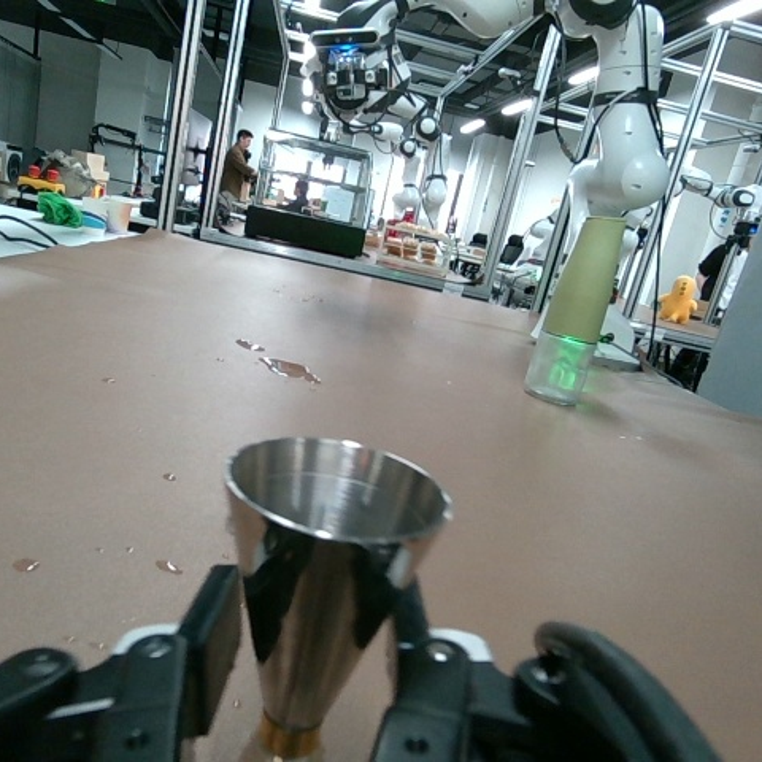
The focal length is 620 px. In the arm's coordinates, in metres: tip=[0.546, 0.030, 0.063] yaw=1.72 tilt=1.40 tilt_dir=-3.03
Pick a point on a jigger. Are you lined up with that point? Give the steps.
Jigger: at (337, 519)
Where the gripper would land if it went straight down: below the picture
Error right in the picture ≈ 0.002 m
Error up in the picture ≈ 0.010 m
Picture right, in the arm's axes = (cos(yaw), sin(yaw)) = (cos(1.72), sin(1.72)) = (-0.149, 0.989)
Picture up, in the arm's axes = (-sin(yaw), cos(yaw)) = (-0.989, -0.149)
Move = error right × picture right + error up × picture up = 0.002 × (-0.149, 0.989) + 0.010 × (-0.989, -0.149) = (-0.010, 0.000) m
Goal = tip + move = (0.546, 0.030) + (-0.010, 0.000) = (0.536, 0.030) m
Length of the move = √((-0.010)² + 0.000²) = 0.010 m
Lined up (within 0.02 m)? 0.010 < 0.02, so yes
